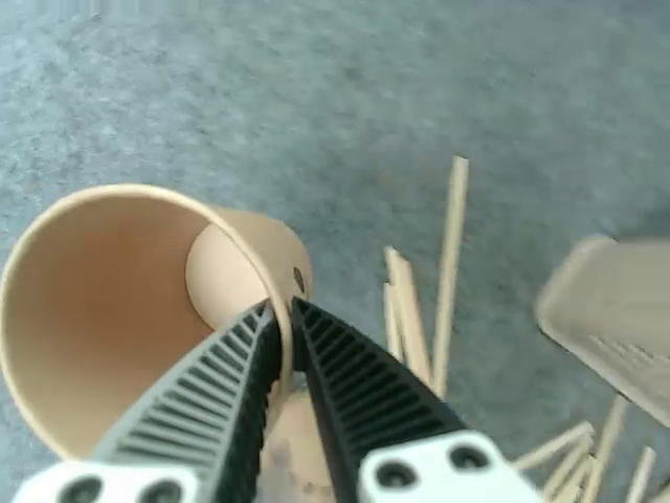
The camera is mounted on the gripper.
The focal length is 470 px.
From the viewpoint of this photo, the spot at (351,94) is 26.4 cm away.
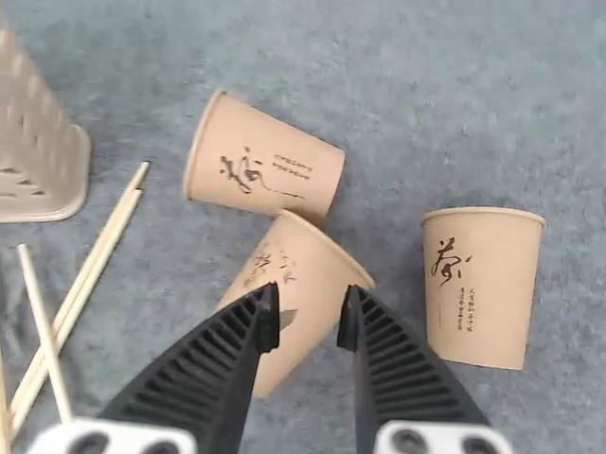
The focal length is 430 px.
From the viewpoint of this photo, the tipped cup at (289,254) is 21.8 cm away.
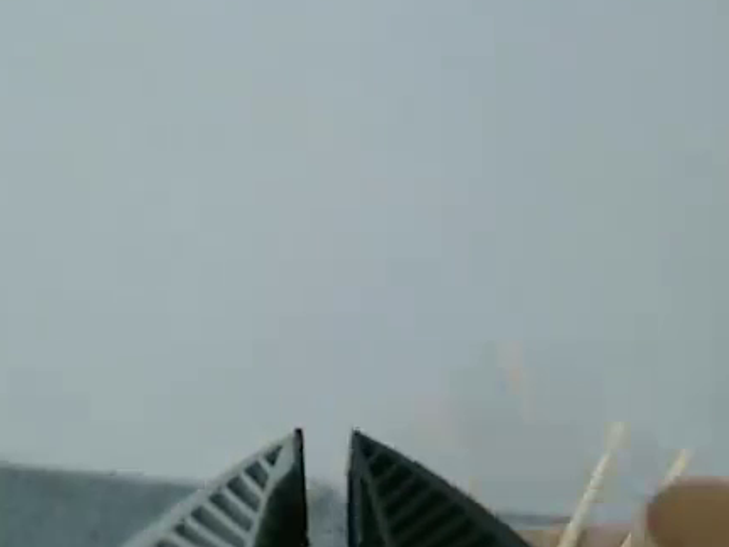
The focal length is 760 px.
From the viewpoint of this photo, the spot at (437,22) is 39.8 cm away.
